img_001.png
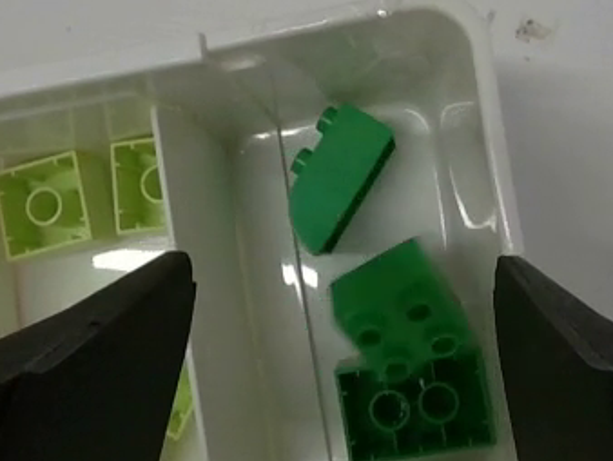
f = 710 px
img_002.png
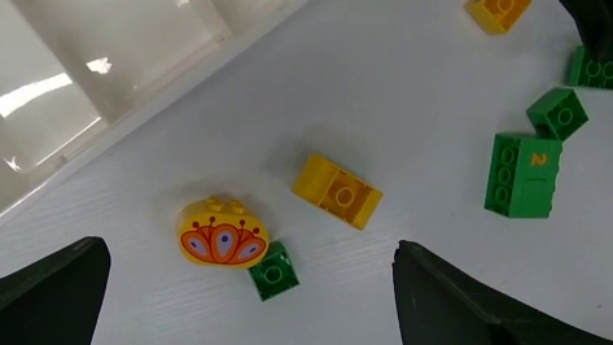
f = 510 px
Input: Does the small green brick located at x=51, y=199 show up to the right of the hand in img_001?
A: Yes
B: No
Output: B
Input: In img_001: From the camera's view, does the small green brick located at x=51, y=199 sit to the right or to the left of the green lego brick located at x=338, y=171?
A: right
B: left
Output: B
